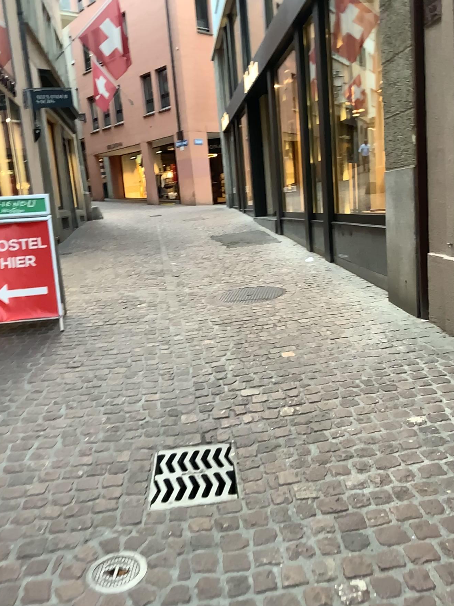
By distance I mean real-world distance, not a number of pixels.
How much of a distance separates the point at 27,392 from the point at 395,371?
2.28 meters

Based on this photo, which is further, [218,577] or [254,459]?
[254,459]

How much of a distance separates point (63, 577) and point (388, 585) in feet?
3.43

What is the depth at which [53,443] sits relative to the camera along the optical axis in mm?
2802

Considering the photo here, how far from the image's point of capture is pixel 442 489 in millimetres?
2076

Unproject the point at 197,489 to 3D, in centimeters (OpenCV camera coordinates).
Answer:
(-12, 79, 232)

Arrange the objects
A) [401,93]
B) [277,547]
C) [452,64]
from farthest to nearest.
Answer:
1. [401,93]
2. [452,64]
3. [277,547]

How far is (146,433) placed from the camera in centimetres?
286

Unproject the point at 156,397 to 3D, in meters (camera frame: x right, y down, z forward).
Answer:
(-0.42, 0.56, 3.28)

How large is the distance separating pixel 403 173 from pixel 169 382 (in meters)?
2.45

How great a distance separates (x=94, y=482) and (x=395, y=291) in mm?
3069

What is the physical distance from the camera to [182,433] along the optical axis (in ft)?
9.32

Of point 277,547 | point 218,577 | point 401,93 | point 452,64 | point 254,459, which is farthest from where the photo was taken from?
point 401,93

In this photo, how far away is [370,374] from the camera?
3.25 meters

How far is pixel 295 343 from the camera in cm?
393

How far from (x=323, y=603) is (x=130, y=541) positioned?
2.42ft

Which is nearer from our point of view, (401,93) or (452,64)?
(452,64)

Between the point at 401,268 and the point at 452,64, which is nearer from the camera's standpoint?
the point at 452,64

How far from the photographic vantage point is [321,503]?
2.10 meters

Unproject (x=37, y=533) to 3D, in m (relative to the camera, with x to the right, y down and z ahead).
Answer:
(-0.71, 0.87, 2.08)

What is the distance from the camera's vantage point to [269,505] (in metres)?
2.14

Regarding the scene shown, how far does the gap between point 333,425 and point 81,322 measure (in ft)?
9.70

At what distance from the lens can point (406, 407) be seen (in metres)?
2.79
